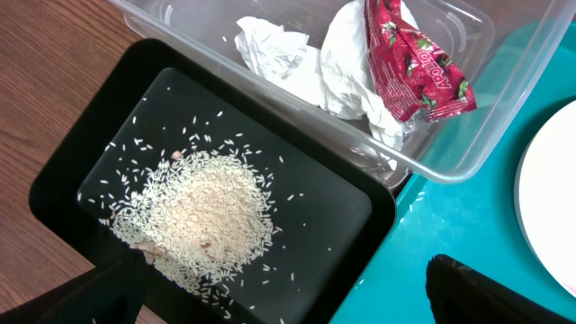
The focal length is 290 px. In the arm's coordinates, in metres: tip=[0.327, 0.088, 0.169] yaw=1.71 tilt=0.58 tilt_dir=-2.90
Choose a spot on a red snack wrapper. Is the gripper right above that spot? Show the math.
Red snack wrapper: at (420, 81)
Where the gripper would land: (300, 223)
Error right in the picture ≈ 0.088 m
Error up in the picture ≈ 0.107 m
Picture right, in the arm's axes = (cos(yaw), sin(yaw)) = (cos(1.71), sin(1.71)) = (-0.139, 0.990)
Picture up, in the arm's axes = (-sin(yaw), cos(yaw)) = (-0.990, -0.139)
Move = error right × picture right + error up × picture up = 0.088 × (-0.139, 0.990) + 0.107 × (-0.990, -0.139) = (-0.118, 0.072) m
Goal = tip + move = (0.327, 0.088) + (-0.118, 0.072) = (0.209, 0.160) m
Distance to move = √((-0.118)² + 0.072²) = 0.138 m
Lined up (within 0.02 m)? 0.138 ≥ 0.02, so no
